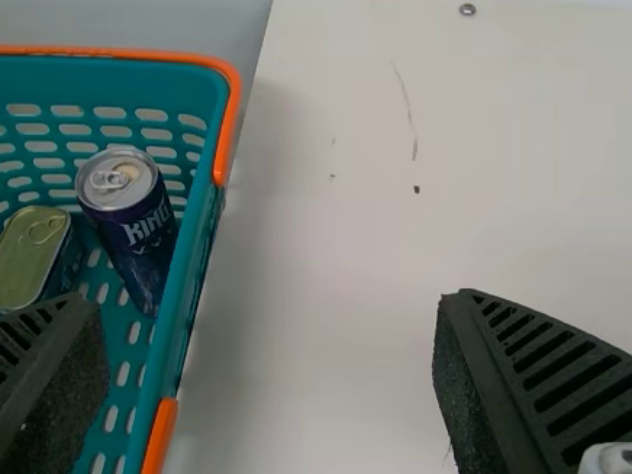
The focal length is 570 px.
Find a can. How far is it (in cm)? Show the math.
Pixel: (123, 199)
Edges: (103, 245), (171, 211)
Size in the image = √((171 − 103)² + (245 − 211)²) = 76 px
Actual size ≈ 5.2 cm
Distance = focal length × actual size ÷ size in the image = 570 × 5.2 ÷ 76 = 39.0 cm
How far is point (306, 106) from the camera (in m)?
0.43
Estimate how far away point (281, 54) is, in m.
0.46
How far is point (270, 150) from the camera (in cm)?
40.5
